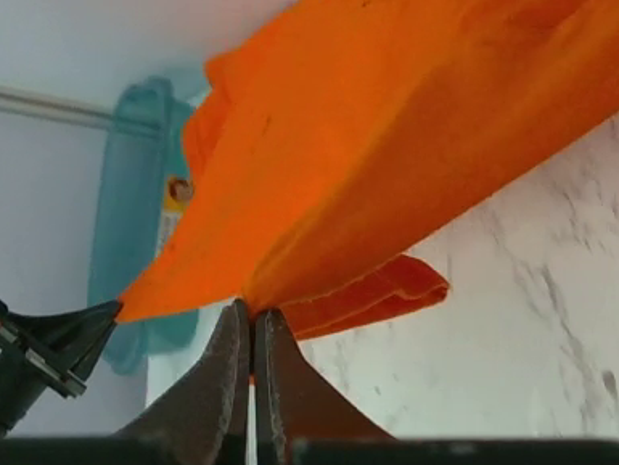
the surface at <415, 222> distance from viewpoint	8.1 inches
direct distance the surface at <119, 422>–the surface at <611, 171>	31.0 inches
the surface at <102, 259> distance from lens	35.4 inches
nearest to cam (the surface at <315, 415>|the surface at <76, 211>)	the surface at <315, 415>
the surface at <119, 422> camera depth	36.0 inches
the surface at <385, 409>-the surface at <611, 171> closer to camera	the surface at <611, 171>
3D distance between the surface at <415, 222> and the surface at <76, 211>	31.5 inches
